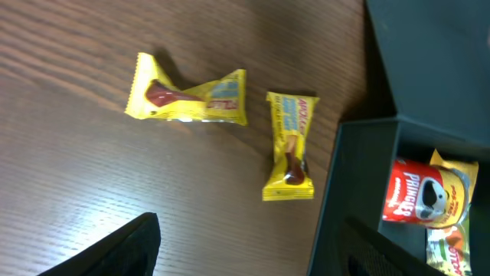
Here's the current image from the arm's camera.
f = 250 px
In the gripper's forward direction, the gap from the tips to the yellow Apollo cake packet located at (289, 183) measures 11.9 centimeters.
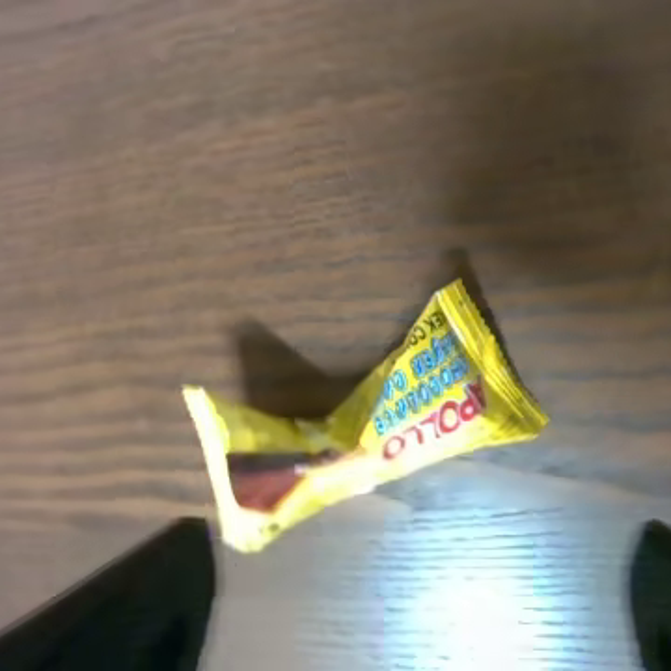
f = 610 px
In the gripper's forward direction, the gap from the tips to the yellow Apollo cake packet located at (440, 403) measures 7.6 centimeters.
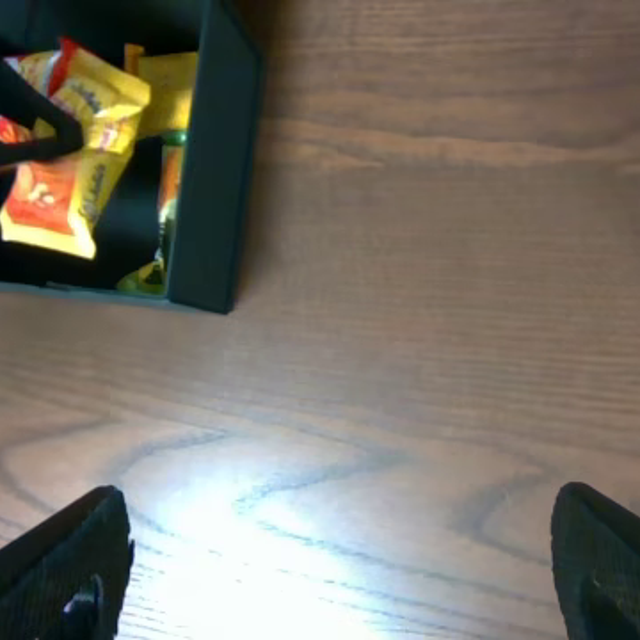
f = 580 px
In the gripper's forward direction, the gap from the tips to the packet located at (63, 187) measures 24.6 centimeters.
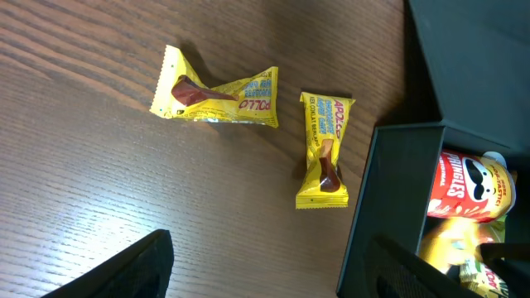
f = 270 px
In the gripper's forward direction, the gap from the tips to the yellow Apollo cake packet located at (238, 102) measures 13.3 centimeters.
